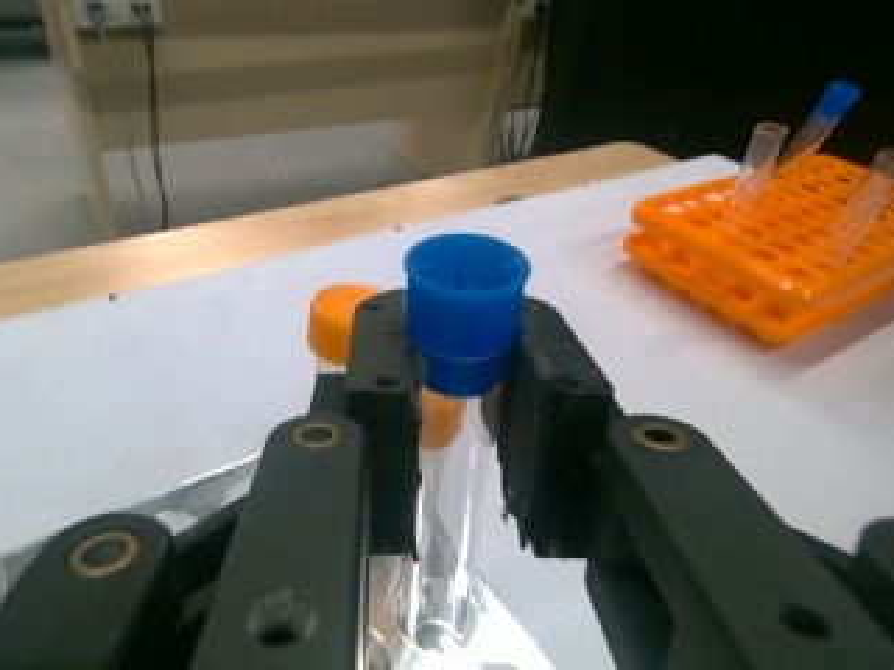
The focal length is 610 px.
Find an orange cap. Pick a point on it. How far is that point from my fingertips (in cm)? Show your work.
Where the fingertips would meet: pixel (441, 345), depth ≈ 11.2 cm
Orange cap: pixel (336, 300), depth ≈ 14.0 cm
Ahead = object depth - fingertip depth = 14.0 - 11.2 = 2.8 cm
Right of the fingertips ≈ -2.2 cm
Down from the fingertips ≈ -1.0 cm
Total distance = √(ahead² + right² + down²) = √(2.8² + (-2.2)² + (-1.0)²) = 3.7 cm
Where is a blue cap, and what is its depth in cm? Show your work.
Pixel: (465, 269)
Edges: (467, 235), (467, 397)
Size in pixels = 397 - 235 = 162 px
True size ≈ 2.6 cm
Depth = focal length × true size / size in pixels = 610 × 2.6 / 162 = 9.8 cm
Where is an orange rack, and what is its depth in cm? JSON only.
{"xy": [752, 269], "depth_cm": 34.2}
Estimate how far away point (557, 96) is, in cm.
143.8
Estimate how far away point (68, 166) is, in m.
2.137
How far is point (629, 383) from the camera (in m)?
0.325
